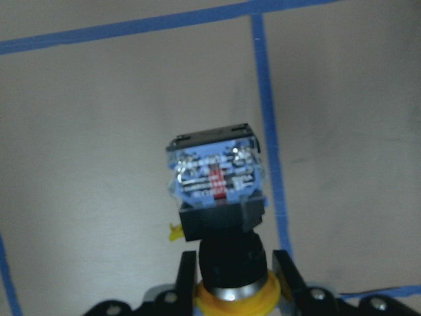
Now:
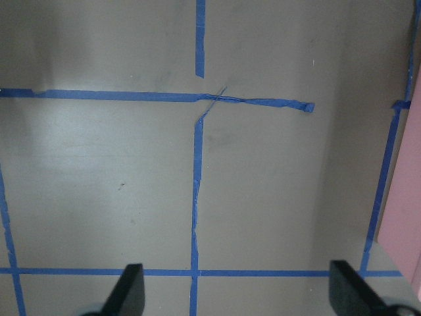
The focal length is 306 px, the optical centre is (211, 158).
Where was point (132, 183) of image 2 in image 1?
out of view
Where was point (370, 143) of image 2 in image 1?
out of view
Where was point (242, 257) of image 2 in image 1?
out of view
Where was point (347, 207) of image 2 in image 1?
out of view
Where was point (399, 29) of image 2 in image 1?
out of view
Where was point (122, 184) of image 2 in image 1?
out of view
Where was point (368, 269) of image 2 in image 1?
out of view
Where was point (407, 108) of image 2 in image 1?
out of view
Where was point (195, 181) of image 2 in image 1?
out of view
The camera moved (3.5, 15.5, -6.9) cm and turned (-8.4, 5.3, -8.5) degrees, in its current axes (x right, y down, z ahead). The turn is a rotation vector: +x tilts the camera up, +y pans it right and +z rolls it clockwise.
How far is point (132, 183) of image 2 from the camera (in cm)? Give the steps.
Same point in image 1: out of view, so can't triangulate
Depth ≈ 38.4 cm
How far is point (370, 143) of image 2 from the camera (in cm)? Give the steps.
Same point in image 1: out of view, so can't triangulate
Depth ≈ 37.9 cm
